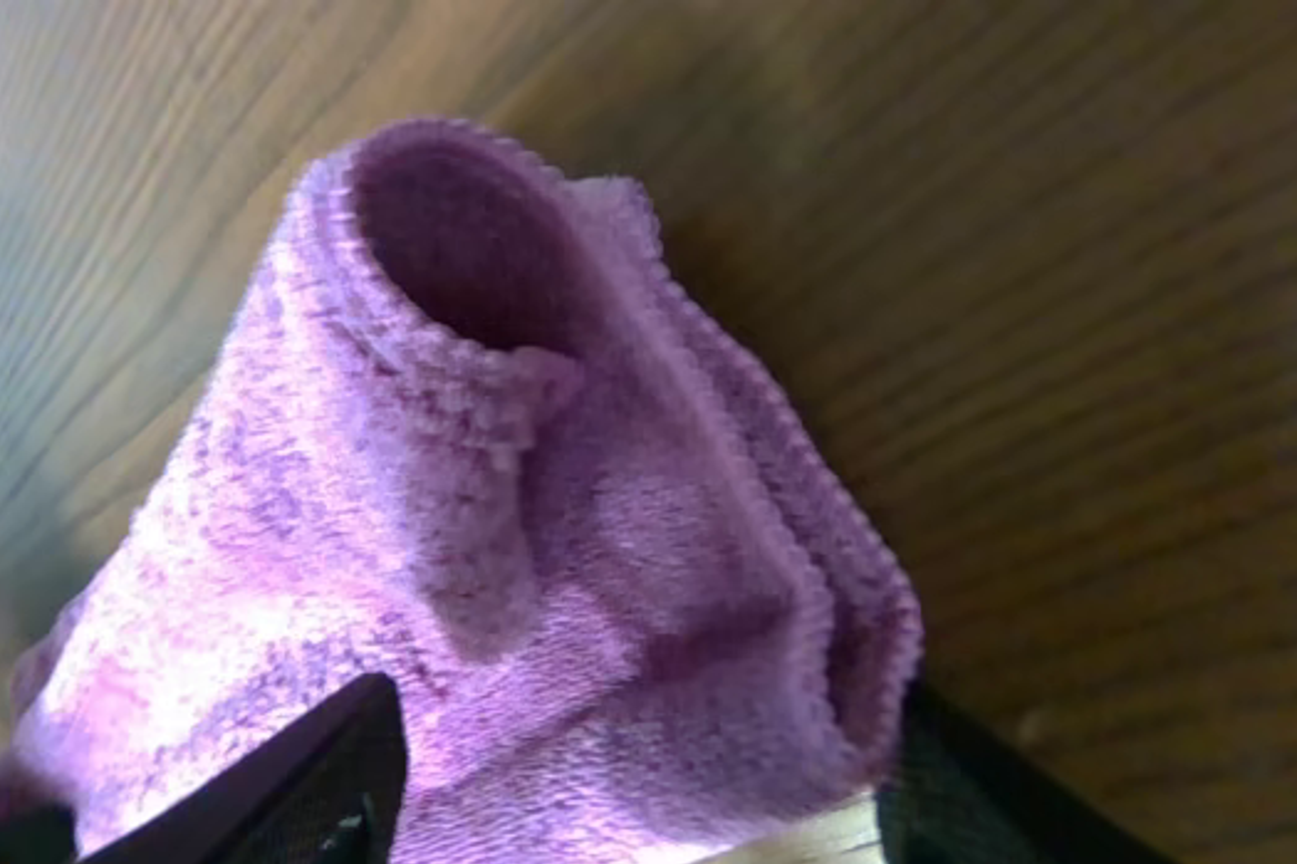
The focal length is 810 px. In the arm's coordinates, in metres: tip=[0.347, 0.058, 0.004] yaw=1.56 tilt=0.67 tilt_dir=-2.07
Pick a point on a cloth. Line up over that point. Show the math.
Cloth: pixel (620, 521)
Spot straight below the gripper: (649, 726)
Error right in the picture ≈ -0.006 m
Error up in the picture ≈ 0.024 m
Picture right, in the arm's axes = (cos(yaw), sin(yaw)) = (cos(1.56), sin(1.56)) = (0.011, 1.000)
Picture up, in the arm's axes = (-sin(yaw), cos(yaw)) = (-1.000, 0.011)
Move = error right × picture right + error up × picture up = -0.006 × (0.011, 1.000) + 0.024 × (-1.000, 0.011) = (-0.024, -0.006) m
Target = tip + move = (0.347, 0.058) + (-0.024, -0.006) = (0.323, 0.052) m
Distance to move = √((-0.024)² + (-0.006)²) = 0.025 m
Lined up already (within 0.02 m)? 0.025 ≥ 0.02, so no
